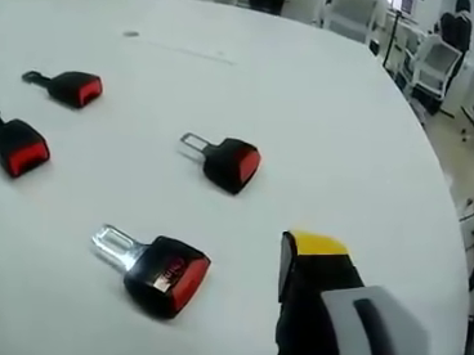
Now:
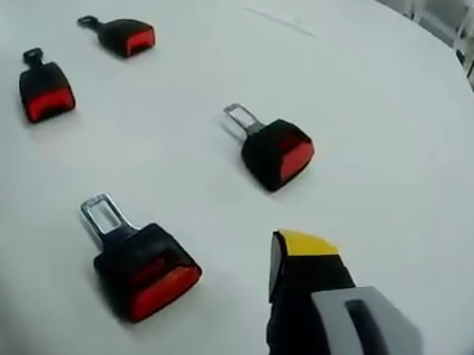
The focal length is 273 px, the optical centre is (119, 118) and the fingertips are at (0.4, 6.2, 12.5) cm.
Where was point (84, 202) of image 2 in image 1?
[92, 235]
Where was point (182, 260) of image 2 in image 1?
[194, 255]
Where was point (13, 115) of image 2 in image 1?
out of view
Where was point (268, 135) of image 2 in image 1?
[223, 153]
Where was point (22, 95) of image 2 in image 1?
[0, 153]
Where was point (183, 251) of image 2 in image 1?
[191, 248]
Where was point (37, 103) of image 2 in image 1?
[16, 158]
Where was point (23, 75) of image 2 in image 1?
out of view
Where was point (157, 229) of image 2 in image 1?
[165, 239]
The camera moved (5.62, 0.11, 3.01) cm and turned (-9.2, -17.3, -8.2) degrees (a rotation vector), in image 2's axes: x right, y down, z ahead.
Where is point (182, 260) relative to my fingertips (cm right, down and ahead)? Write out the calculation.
Match in image 1: (194, 255)
Lens distortion: noticeable, but triangulation still works here
Corrected for the turn = (194, 255) rotated by (9.2, 17.3, 8.2) degrees = (264, 232)
Parallax in x = 264 − 182 = 82 px
Pixels from centre = 264 − 119 = 145 px
Depth = (focal length × move right − pixels from centre × move ahead) ÷ parallax = (273 × 5.62 − 145 × 3.01) ÷ 82 = (1534.26 − 436.45) ÷ 82 = 1097.81 ÷ 82 = 13.4 cm
Right of the camera ≈ 3.4 cm
Down from the camera ≈ 7.9 cm
Offset = (right, down, depth) − fingertips = (3.4, 7.9, 13.4) − (0.4, 6.2, 12.5) = (3.0, 1.7, 0.9) cm
Would the fingertips close on that exact spot? maybe
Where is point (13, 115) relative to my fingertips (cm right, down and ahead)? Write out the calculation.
Match in image 1: out of view, so can't triangulate
Estimated depth ≈ 28.4 cm
Right of the camera ≈ -11.7 cm
Down from the camera ≈ -0.4 cm
Offset = (right, down, depth) − fingertips = (-11.7, -0.4, 28.4) − (0.4, 6.2, 12.5) = (-12.1, -6.6, 15.9) cm
Would the fingertips close on that exact spot? no
